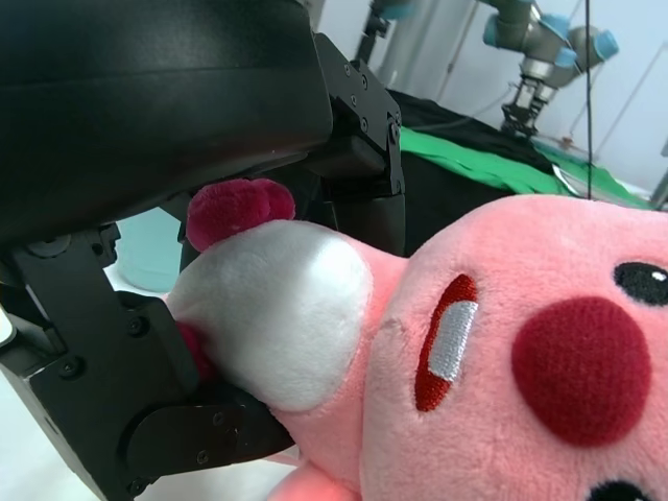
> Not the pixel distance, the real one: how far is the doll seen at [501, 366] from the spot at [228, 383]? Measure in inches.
~2.4 inches
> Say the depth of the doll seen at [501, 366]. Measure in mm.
~73 millimetres
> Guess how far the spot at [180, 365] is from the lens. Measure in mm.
~86 millimetres
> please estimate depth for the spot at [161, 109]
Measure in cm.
~6.0 centimetres
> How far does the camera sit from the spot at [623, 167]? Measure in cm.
~170.1 centimetres
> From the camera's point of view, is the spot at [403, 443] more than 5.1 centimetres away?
yes
